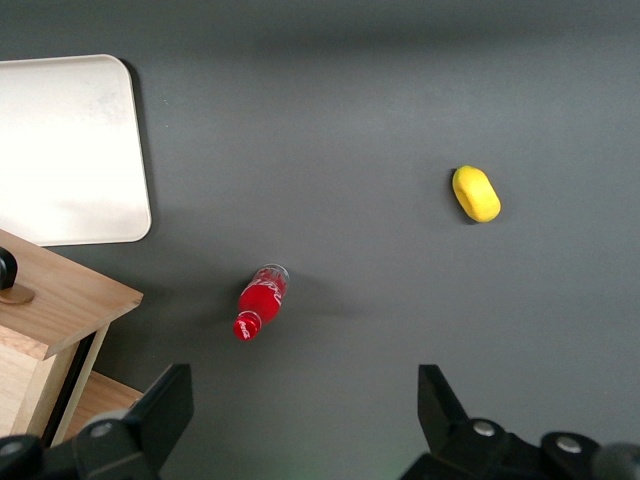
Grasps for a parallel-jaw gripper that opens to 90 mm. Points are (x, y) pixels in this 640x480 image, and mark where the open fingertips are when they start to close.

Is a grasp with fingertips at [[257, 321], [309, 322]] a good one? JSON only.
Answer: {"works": false, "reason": "finger_hits_object"}

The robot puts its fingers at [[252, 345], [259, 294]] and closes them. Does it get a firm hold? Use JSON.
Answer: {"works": true}

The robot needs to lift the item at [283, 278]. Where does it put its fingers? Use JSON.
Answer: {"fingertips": [[225, 322], [277, 321]]}

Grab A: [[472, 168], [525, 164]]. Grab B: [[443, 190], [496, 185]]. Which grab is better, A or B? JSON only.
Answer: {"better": "B", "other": "finger_hits_object"}

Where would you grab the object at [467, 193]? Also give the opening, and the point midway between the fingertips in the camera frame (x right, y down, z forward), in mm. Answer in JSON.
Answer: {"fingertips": [[455, 210], [491, 179]], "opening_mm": 67, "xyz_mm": [217, -66, 562]}

